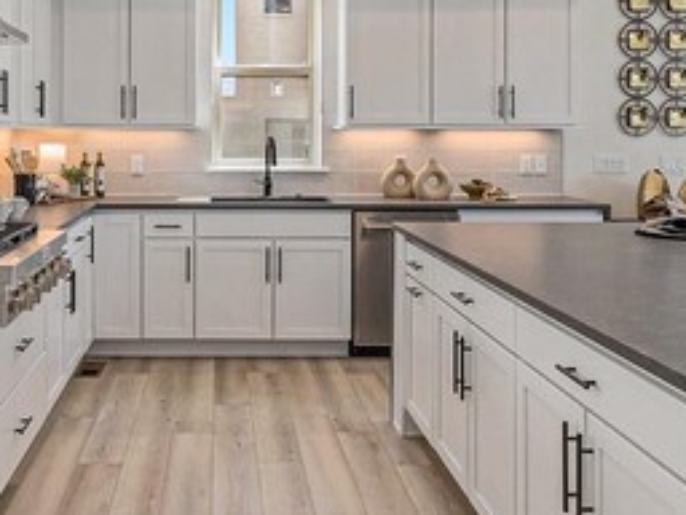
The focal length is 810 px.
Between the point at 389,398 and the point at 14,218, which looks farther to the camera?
the point at 389,398

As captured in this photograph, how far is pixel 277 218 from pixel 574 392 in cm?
301

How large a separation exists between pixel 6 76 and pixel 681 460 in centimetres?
332

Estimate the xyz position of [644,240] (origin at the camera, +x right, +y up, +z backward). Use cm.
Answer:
(107, 8, -310)

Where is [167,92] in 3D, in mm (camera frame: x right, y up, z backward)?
(-1104, 1033, -4844)

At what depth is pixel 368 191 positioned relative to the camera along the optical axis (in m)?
5.40

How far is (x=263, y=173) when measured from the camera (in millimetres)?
5315

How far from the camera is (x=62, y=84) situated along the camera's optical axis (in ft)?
15.5

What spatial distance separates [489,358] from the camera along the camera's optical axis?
2.49m

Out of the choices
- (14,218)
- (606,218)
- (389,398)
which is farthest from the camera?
(606,218)

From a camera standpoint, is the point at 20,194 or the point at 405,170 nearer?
the point at 20,194

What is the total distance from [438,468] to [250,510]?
813 mm

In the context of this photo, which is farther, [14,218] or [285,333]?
[285,333]

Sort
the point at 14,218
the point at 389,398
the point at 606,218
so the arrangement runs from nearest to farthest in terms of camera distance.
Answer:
1. the point at 14,218
2. the point at 389,398
3. the point at 606,218

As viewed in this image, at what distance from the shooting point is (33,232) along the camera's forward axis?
10.2ft

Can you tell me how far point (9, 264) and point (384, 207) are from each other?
2754mm

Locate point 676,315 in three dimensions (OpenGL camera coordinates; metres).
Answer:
(0.70, -0.11, -1.85)

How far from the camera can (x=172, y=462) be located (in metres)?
3.26

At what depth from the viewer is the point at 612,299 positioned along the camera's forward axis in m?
2.01

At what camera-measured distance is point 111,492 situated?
2988 mm

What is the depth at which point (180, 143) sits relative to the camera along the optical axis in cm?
523

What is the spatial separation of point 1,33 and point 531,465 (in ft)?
7.97

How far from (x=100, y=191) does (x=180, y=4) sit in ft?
4.30
